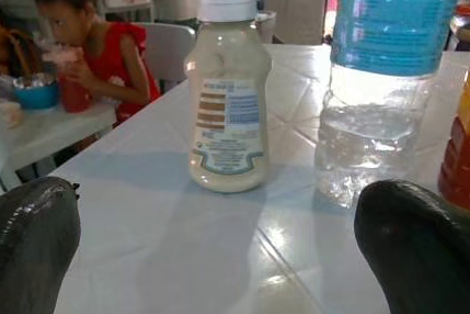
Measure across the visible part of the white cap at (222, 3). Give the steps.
Physical size ≈ 3.6 cm
Endpoints: (199, 3), (255, 3)
Size in the image = 255 − 199 = 56 px
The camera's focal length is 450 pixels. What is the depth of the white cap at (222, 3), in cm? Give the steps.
Distance from the camera = focal length × physical size ÷ size in the image = 450 × 3.6 ÷ 56 = 28.9 cm
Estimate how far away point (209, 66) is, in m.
0.29
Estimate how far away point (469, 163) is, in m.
0.28
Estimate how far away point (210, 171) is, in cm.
32.9
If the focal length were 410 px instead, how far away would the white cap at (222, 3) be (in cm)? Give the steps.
Distance from the camera = focal length × physical size ÷ size in the image = 410 × 3.6 ÷ 56 = 26.4 cm
